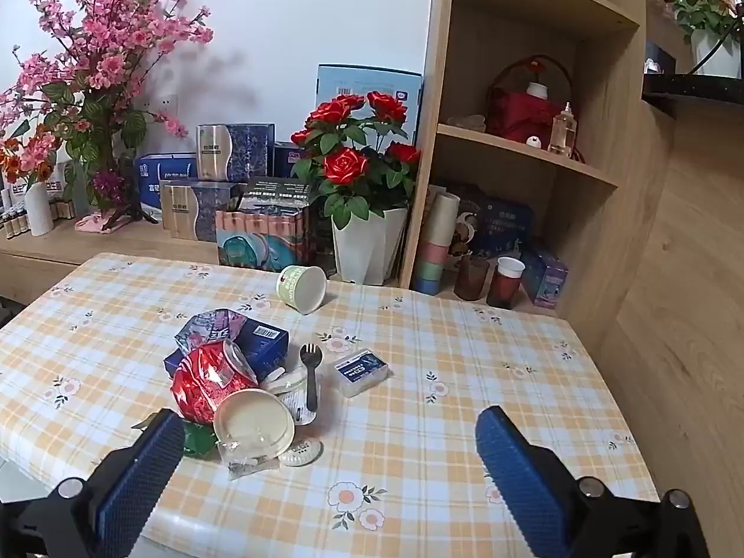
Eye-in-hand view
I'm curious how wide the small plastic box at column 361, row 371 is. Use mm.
About 55 mm, judging by the image.

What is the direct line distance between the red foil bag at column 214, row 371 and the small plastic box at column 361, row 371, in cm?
~20.4 cm

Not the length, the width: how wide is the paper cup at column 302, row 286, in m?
I'd estimate 0.092 m.

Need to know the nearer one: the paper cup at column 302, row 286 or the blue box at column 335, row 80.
It's the paper cup.

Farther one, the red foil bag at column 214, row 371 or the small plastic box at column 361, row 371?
I think the small plastic box.

